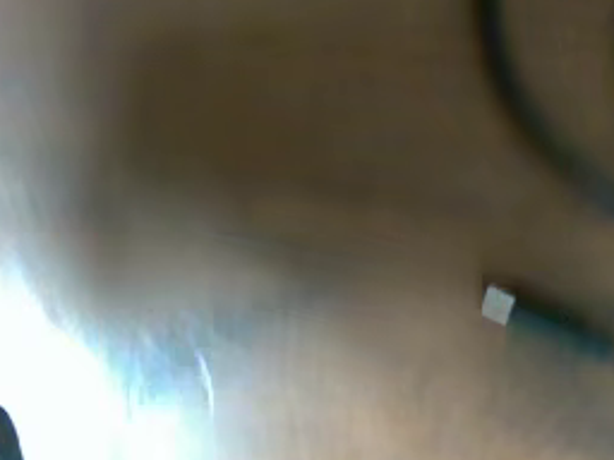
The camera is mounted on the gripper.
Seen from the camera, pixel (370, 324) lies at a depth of 6.4 in.
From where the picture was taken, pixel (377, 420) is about 6.5 in away.
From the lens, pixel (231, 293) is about 6.2 in away.
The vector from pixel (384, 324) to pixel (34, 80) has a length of 3.2 in.
